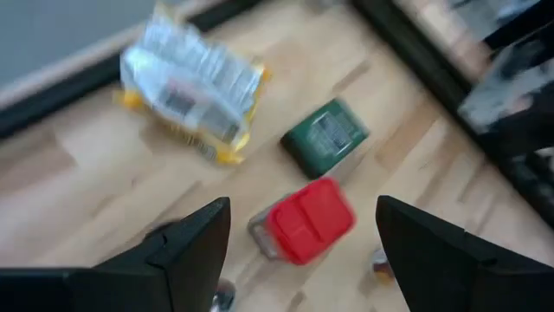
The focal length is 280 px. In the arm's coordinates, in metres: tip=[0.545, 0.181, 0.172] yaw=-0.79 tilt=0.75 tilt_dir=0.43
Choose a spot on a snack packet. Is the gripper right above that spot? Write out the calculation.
Snack packet: at (192, 81)
Spot straight below the gripper: (234, 239)
Error right in the image ≈ -0.053 m
Error up in the image ≈ 0.133 m
Image right, in the arm's axes = (cos(yaw), sin(yaw)) = (cos(-0.79), sin(-0.79)) = (0.704, -0.710)
Image up, in the arm's axes = (-sin(yaw), cos(yaw)) = (0.710, 0.704)
Move = error right * image right + error up * image up = -0.053 * (0.704, -0.710) + 0.133 * (0.710, 0.704) = (0.057, 0.131) m
New position = tip + move = (0.545, 0.181) + (0.057, 0.131) = (0.602, 0.312) m
Length of the move = sqrt(0.057^2 + 0.131^2) = 0.143 m
Lined up (within 0.02 m)? 0.143 >= 0.02, so no
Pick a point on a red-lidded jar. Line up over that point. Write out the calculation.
Red-lidded jar: at (302, 219)
Spot straight below the gripper: (234, 239)
Error right in the image ≈ 0.039 m
Error up in the image ≈ 0.009 m
Image right, in the arm's axes = (cos(yaw), sin(yaw)) = (cos(-0.79), sin(-0.79)) = (0.704, -0.710)
Image up, in the arm's axes = (-sin(yaw), cos(yaw)) = (0.710, 0.704)
Move = error right * image right + error up * image up = 0.039 * (0.704, -0.710) + 0.009 * (0.710, 0.704) = (0.034, -0.021) m
New position = tip + move = (0.545, 0.181) + (0.034, -0.021) = (0.579, 0.160) m
Length of the move = sqrt(0.034^2 + (-0.021)^2) = 0.040 m
Lined up to begin with (within 0.02 m)? 0.040 >= 0.02, so no
